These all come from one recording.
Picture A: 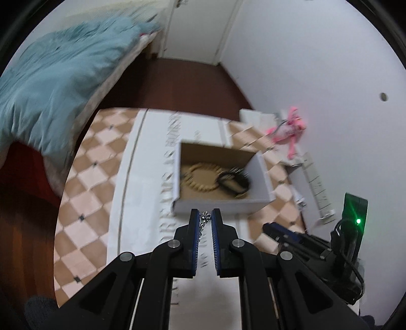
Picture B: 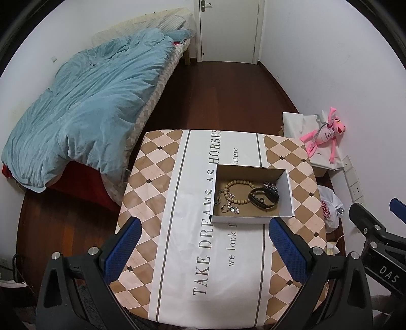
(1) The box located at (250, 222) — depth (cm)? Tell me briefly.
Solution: It's 31.8 centimetres away.
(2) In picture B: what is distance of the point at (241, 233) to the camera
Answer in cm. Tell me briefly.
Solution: 33.4 centimetres, roughly.
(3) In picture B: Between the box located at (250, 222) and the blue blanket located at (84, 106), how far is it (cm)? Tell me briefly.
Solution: Around 59.0 centimetres, point to point.
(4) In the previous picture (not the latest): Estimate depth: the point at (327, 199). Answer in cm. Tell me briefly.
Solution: 64.2 centimetres.
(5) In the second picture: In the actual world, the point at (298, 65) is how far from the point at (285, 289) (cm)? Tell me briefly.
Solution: I get 153.9 centimetres.
